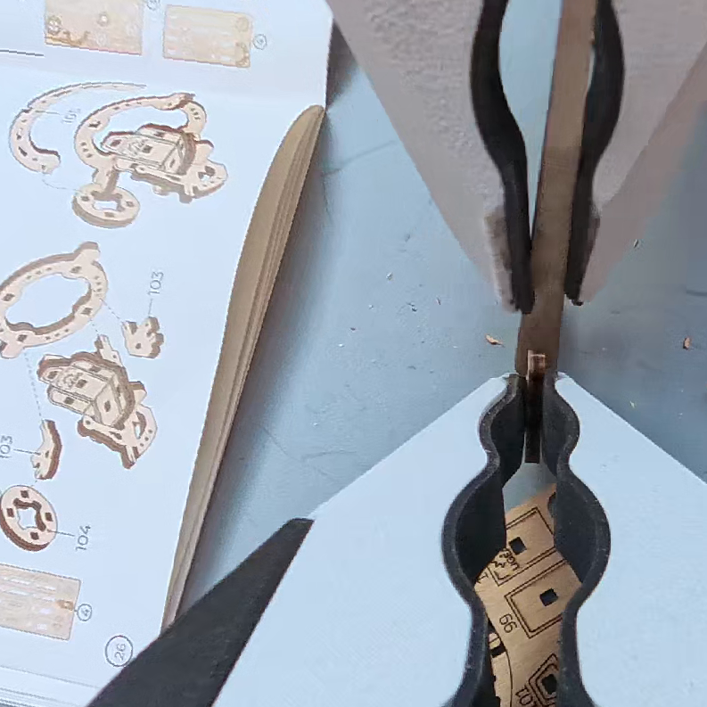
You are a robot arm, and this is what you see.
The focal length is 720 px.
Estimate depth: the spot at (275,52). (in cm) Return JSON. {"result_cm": 20.6}
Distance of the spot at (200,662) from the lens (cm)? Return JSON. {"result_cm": 7.9}
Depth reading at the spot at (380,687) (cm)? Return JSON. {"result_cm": 7.1}
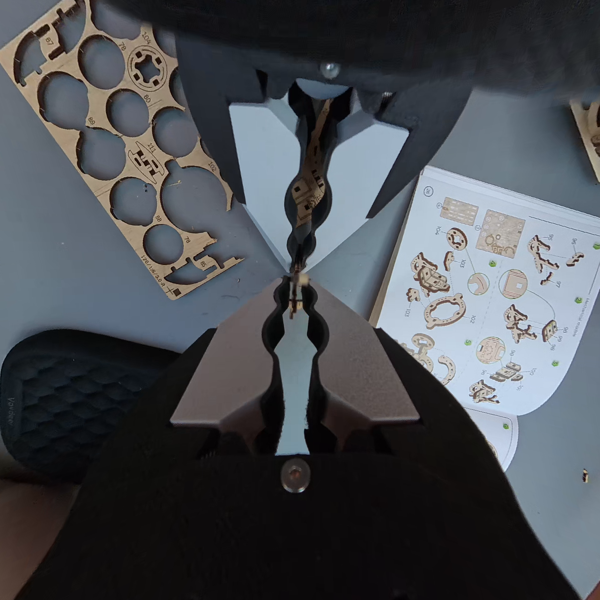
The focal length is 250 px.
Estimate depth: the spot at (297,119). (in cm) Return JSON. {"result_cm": 9.5}
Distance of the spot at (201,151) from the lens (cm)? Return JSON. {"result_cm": 15.7}
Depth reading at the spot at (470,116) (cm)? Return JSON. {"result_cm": 15.5}
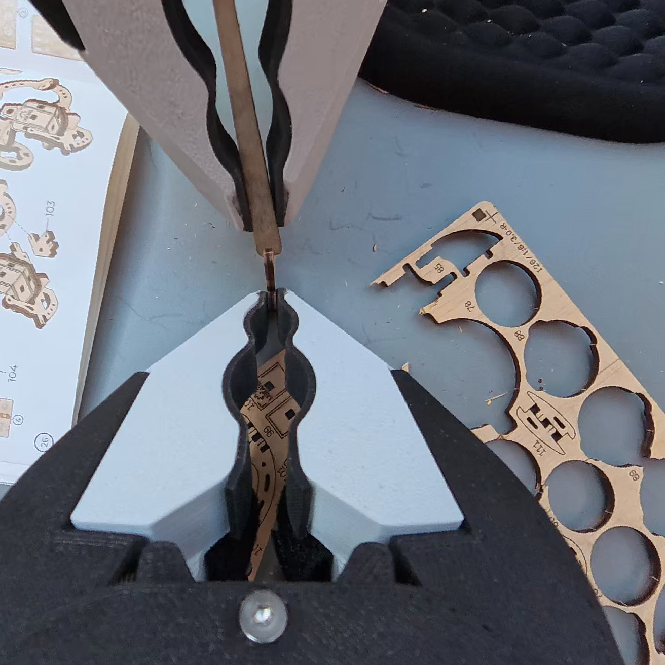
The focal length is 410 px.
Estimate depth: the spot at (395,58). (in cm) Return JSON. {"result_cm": 16.7}
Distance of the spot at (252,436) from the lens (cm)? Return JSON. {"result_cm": 14.3}
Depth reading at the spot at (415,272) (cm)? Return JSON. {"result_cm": 16.3}
